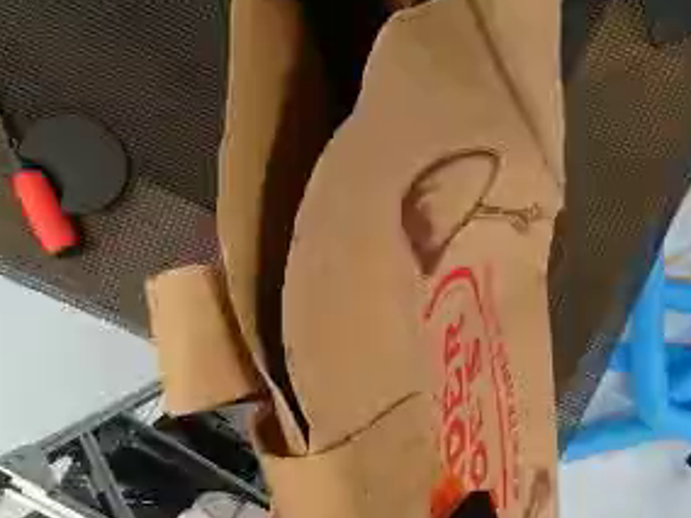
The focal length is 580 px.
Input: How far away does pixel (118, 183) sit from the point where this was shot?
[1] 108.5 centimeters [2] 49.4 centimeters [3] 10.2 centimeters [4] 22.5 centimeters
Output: [2]
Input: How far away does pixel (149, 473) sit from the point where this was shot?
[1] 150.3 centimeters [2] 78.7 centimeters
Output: [2]
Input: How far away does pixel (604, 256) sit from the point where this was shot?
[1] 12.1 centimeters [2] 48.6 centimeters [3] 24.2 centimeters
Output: [2]
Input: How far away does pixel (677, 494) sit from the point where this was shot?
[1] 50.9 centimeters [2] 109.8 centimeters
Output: [2]
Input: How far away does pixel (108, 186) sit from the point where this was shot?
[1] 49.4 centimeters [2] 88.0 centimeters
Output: [1]
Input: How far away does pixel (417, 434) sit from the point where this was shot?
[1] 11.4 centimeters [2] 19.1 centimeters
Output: [1]
